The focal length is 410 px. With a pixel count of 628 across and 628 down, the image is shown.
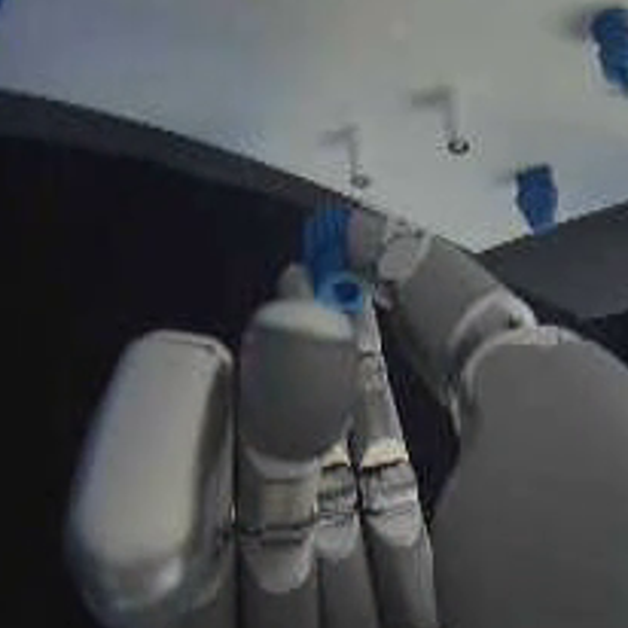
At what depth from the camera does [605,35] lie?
0.308 feet

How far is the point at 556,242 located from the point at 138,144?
27.0 cm

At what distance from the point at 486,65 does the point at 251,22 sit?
0.07m

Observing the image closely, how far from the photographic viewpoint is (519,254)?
0.29m

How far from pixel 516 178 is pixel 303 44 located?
0.404 feet

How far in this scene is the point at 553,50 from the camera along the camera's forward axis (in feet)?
0.36

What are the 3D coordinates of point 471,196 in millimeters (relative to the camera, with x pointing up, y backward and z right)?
(54, -210, 82)

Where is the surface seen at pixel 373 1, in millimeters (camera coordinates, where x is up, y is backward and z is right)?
(71, -105, 12)

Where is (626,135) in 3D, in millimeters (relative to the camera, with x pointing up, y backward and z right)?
(73, -142, 133)

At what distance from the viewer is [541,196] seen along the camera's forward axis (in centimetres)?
17.3

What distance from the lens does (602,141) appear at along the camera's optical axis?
0.15 metres

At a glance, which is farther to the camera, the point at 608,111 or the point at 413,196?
the point at 413,196

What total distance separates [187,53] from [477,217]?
0.585 ft

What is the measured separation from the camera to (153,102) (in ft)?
0.45

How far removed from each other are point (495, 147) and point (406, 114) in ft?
0.16

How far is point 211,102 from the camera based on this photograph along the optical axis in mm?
142

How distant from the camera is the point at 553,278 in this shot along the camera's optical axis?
0.34 meters

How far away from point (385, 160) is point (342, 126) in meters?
0.03

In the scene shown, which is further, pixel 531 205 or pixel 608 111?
pixel 531 205

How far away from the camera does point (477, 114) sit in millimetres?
148
